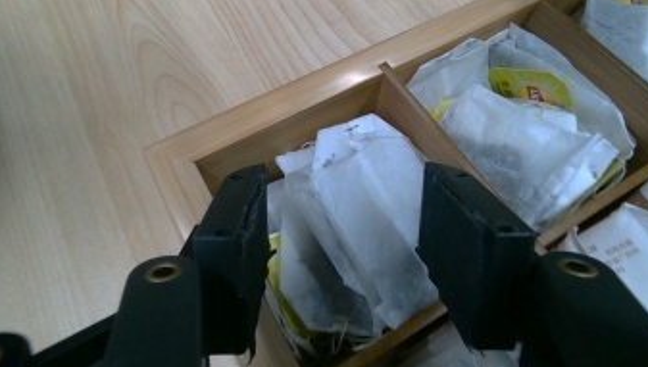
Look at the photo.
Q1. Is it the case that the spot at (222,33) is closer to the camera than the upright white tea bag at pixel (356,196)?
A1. no

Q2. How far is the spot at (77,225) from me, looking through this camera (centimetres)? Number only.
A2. 18.7

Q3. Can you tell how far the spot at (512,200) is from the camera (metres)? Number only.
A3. 0.126

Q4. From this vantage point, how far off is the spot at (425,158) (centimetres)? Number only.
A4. 13.5

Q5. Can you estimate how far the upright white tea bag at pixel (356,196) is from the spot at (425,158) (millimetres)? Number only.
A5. 28

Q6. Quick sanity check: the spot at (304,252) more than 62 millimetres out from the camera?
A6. yes

